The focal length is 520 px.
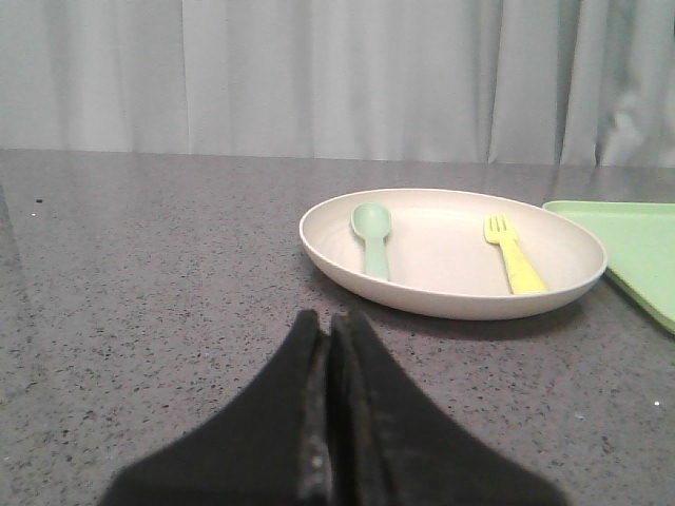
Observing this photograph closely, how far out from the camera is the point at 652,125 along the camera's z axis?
756mm

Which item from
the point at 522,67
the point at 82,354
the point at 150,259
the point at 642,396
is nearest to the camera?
the point at 642,396

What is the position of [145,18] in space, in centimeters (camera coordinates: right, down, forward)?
(-26.3, -28.7, 70.8)

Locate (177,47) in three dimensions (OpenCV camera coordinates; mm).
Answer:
(-222, -251, 720)

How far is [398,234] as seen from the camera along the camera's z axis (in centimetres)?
45.7

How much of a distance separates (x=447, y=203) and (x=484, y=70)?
1.041 feet

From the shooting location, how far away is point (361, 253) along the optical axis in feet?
1.377

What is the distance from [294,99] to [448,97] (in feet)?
0.722

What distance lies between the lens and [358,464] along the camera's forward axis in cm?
7.8

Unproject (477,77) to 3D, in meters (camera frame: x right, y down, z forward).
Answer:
(0.195, -0.214, 0.730)

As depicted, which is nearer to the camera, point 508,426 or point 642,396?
point 508,426

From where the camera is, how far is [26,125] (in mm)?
764

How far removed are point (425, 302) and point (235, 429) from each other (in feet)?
0.805

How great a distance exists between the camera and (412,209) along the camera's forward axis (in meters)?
0.498

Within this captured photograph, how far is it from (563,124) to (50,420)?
73.1 centimetres

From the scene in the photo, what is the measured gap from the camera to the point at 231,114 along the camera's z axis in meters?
0.751

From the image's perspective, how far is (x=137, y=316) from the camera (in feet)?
1.069

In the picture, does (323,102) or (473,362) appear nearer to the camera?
(473,362)

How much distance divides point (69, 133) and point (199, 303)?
0.554 metres

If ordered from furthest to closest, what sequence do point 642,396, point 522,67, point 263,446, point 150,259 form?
point 522,67 → point 150,259 → point 642,396 → point 263,446

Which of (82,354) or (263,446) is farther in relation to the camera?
(82,354)

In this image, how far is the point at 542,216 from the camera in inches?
17.77
